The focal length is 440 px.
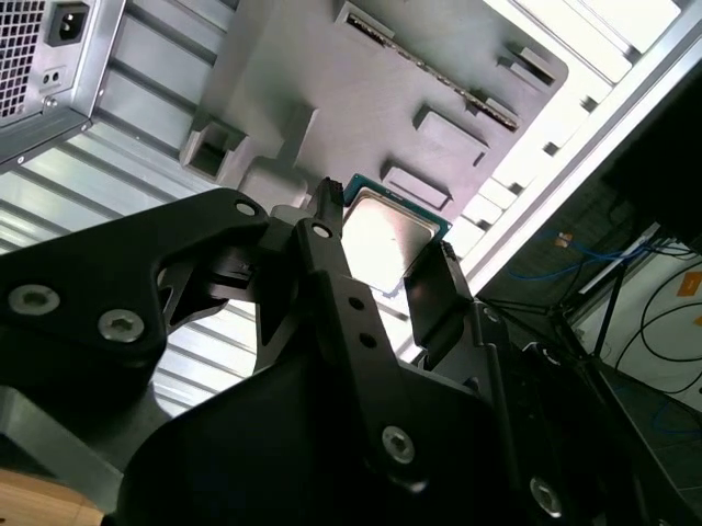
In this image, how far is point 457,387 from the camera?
89 millimetres

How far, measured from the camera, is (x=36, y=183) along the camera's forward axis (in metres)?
0.35

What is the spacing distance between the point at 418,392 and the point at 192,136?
0.26 m

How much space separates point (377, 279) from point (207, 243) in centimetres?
7.3

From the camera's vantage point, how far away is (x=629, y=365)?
4.829ft

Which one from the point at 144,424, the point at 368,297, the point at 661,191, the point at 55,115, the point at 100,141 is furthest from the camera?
the point at 661,191

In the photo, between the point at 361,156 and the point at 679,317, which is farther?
the point at 679,317

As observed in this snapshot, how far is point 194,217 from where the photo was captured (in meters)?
0.10

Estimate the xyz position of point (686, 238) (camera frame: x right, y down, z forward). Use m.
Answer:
(0.755, -0.050, 0.965)

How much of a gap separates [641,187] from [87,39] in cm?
130.5

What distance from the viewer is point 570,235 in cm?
136.5

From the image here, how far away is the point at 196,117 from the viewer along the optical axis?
318 millimetres

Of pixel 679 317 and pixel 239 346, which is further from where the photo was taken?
pixel 679 317

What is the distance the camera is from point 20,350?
0.191 feet

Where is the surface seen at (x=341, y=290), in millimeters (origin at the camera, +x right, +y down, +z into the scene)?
(-2, 6, 89)

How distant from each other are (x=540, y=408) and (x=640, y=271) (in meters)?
1.42

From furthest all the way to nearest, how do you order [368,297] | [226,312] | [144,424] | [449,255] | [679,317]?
[679,317], [226,312], [449,255], [368,297], [144,424]

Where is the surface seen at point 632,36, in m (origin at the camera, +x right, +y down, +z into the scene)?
(0.194, -0.154, 0.295)

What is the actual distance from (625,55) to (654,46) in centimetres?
1.9

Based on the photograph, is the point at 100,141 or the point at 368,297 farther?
the point at 100,141

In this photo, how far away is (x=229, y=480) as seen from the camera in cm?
5.6

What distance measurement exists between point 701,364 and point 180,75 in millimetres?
1829

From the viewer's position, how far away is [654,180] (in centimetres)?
113.7
